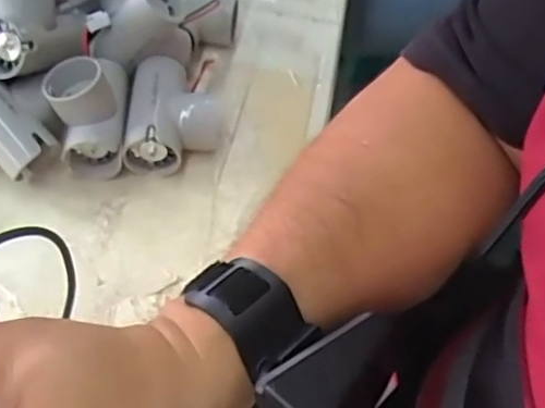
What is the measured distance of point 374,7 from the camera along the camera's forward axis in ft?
2.881

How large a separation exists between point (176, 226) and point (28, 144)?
95 mm

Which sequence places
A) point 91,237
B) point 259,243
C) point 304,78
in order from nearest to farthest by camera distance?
point 259,243
point 91,237
point 304,78

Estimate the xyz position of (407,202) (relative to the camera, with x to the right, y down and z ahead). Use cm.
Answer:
(6.2, -0.1, 30.5)

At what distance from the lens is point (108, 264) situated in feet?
1.120

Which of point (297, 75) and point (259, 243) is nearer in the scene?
point (259, 243)

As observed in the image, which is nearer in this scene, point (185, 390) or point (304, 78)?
point (185, 390)

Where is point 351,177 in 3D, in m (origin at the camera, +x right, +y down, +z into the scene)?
(0.037, -0.012, 0.308)

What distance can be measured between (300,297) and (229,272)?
0.032m

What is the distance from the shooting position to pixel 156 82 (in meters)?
0.388

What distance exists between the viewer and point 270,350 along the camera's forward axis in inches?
10.29

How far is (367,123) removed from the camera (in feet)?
1.076

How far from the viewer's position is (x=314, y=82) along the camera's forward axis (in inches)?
17.92

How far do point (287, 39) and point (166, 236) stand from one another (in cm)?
20.0

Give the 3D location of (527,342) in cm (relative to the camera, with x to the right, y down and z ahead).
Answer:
(10.2, 5.6, 27.0)

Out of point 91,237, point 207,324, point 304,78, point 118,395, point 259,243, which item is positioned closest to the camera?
point 118,395

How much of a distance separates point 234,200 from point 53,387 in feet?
0.619

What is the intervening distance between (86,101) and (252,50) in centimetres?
15.2

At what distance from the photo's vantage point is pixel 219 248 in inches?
14.05

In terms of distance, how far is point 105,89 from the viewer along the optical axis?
0.363m

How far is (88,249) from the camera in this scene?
1.136 feet

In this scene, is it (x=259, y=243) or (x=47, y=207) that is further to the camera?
(x=47, y=207)

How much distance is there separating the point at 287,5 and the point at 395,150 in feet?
0.777
